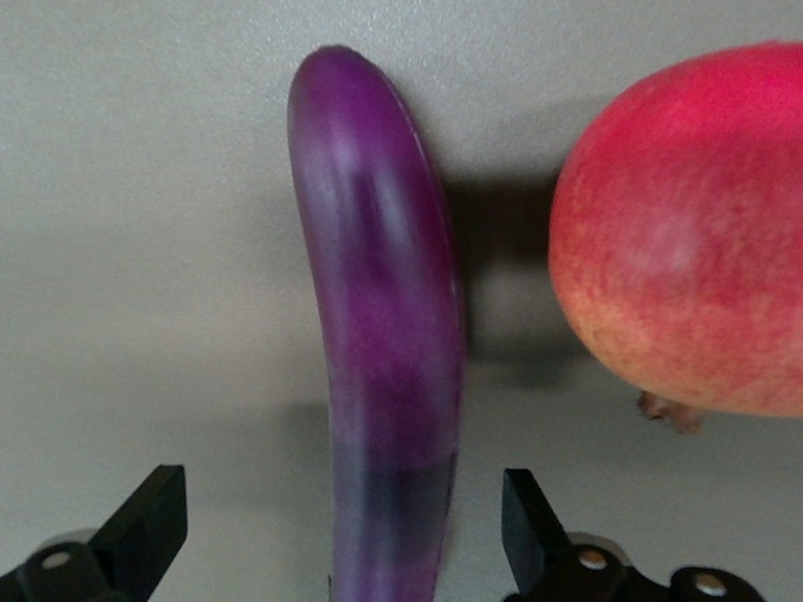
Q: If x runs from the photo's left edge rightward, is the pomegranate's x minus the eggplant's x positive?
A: yes
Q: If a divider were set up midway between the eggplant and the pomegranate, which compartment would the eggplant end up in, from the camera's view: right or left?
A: left
